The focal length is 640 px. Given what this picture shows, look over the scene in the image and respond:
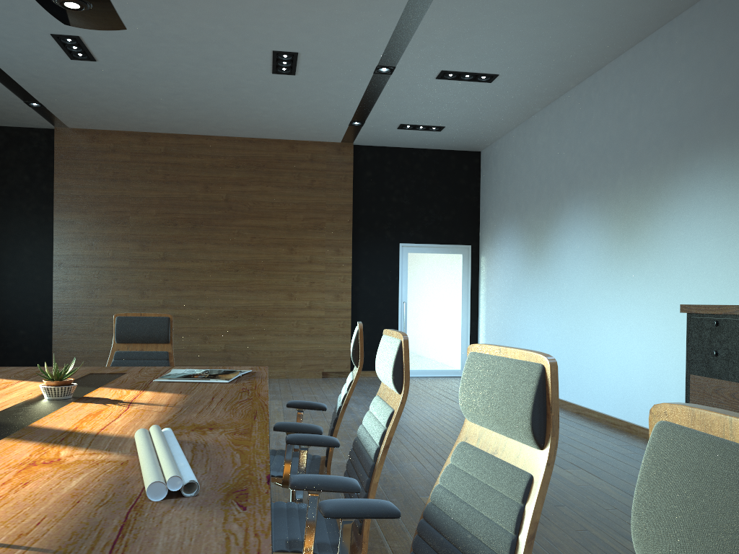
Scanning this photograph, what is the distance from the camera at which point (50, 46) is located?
636 cm

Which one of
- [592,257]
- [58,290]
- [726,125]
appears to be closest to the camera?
[726,125]

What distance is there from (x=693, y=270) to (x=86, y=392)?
15.2 feet

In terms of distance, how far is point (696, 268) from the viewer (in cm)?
521

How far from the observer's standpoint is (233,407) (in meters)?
2.55

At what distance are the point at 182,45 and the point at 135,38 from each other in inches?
17.3

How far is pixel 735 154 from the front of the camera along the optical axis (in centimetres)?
479

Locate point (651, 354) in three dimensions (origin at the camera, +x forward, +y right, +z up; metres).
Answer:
(5.81, 2.56, -0.44)

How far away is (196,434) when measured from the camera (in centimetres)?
202

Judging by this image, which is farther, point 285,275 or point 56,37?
point 285,275

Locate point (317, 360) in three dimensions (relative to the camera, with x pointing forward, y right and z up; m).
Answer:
(10.03, -0.81, -0.84)

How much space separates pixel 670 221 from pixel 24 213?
8.64m

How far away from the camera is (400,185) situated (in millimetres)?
10319

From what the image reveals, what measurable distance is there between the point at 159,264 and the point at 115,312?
0.97 metres

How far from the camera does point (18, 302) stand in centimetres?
942

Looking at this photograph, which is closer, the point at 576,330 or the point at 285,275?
the point at 576,330

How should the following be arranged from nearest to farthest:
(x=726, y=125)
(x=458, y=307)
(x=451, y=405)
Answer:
(x=726, y=125) < (x=451, y=405) < (x=458, y=307)

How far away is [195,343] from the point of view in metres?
9.73

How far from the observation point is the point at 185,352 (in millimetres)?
9716

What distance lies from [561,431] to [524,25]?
148 inches

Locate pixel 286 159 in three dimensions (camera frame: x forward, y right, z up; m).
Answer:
(9.93, -1.28, 2.28)

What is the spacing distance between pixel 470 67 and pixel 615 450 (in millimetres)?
4113

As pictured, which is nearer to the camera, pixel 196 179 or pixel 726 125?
pixel 726 125
